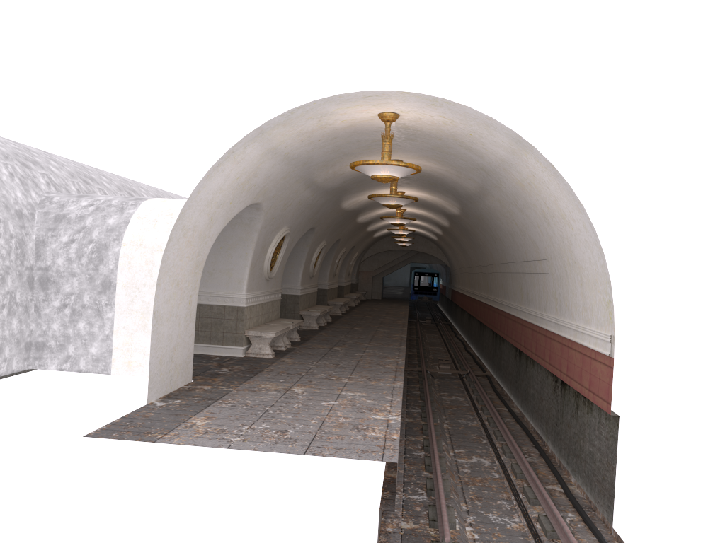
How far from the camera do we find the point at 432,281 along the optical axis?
157 feet

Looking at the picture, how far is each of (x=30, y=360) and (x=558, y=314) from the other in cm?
830

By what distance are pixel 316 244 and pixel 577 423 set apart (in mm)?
10923

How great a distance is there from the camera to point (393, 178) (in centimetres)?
861

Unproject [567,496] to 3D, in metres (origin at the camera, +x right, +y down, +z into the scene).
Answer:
(2.69, 2.96, 8.24)

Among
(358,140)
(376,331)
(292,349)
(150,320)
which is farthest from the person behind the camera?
(376,331)

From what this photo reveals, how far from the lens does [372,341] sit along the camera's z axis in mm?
16087

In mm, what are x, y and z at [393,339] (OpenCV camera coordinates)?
(819, 1817, 16694)

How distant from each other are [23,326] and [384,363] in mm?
6316

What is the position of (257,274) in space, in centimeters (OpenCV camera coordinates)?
(-215, 7, 1283)

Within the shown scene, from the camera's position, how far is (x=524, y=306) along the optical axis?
1327 cm

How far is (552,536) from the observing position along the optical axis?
6.94 meters

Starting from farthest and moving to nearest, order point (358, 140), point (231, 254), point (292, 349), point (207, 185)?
point (292, 349), point (231, 254), point (358, 140), point (207, 185)

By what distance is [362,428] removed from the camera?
7257mm

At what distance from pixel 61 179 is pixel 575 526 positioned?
10.3 m

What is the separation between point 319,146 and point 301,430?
478 centimetres

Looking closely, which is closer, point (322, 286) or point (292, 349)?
point (292, 349)

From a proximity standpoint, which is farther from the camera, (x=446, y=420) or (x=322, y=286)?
(x=322, y=286)

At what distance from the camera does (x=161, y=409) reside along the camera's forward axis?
760cm

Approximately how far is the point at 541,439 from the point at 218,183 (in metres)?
7.07

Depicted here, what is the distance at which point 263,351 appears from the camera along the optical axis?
1222cm

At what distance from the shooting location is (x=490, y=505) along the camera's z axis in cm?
817

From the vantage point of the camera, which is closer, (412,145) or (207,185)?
(207,185)
